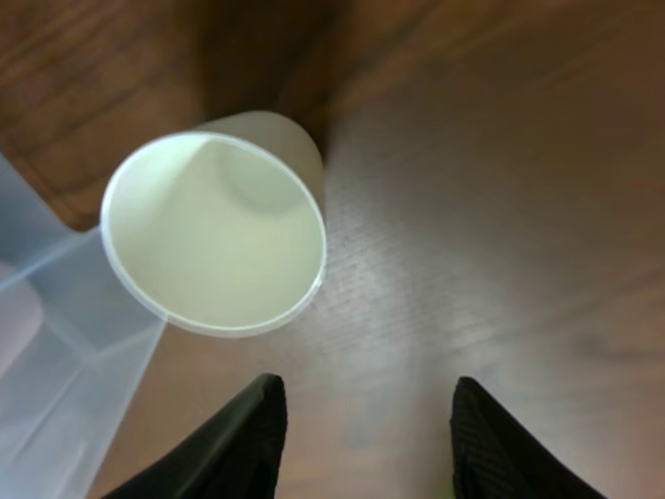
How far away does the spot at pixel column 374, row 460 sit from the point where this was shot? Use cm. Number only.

32.8

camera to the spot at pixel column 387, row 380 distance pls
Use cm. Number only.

28.9

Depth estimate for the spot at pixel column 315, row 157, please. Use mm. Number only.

212

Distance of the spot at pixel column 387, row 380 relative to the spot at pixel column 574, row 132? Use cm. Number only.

18.1

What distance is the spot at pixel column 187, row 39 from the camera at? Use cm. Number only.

20.4

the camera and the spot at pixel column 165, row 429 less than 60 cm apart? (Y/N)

Y

